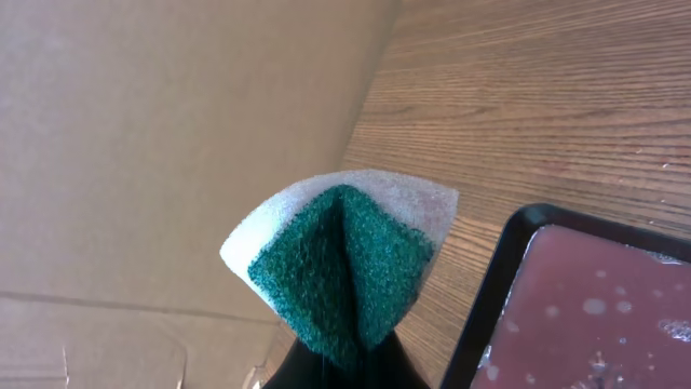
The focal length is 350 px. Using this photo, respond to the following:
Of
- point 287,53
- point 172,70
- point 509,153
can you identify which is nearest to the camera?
point 509,153

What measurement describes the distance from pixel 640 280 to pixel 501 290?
0.095 metres

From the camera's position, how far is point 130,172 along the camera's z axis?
1.305 feet

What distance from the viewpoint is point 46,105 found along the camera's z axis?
35.1cm

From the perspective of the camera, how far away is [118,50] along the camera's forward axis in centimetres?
37.2

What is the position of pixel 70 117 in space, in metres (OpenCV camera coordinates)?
(-0.288, -0.081, 0.362)

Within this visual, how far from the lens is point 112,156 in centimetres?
38.7

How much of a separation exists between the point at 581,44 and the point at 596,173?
130mm

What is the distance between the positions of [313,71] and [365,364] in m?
0.478

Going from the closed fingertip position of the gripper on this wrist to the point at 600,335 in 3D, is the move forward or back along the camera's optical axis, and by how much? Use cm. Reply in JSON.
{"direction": "forward", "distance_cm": 15.0}

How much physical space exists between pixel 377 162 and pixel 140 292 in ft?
1.114

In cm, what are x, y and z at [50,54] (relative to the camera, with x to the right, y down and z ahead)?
(-29.5, -14.0, 34.5)

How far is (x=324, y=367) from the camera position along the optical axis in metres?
0.061

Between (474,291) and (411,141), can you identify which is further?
(411,141)

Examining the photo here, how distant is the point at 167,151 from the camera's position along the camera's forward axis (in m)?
0.414

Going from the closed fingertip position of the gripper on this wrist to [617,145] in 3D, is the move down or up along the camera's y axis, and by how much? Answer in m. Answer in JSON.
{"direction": "up", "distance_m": 0.074}

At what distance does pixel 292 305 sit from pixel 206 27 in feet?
1.434

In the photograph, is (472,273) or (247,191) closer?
(472,273)

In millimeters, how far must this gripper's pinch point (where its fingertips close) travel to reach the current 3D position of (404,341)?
302

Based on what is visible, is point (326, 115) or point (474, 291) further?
point (326, 115)

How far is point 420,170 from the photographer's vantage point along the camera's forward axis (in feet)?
1.375

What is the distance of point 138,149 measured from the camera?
1.306 feet

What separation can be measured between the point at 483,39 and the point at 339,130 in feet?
0.741

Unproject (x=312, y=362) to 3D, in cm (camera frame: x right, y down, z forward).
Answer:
(-0.6, 3.0, 6.2)

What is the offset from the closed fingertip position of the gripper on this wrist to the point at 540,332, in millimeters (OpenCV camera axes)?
(153, 74, 178)

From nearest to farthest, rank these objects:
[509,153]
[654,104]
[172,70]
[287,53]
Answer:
[654,104] → [509,153] → [172,70] → [287,53]

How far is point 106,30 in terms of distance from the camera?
1.192ft
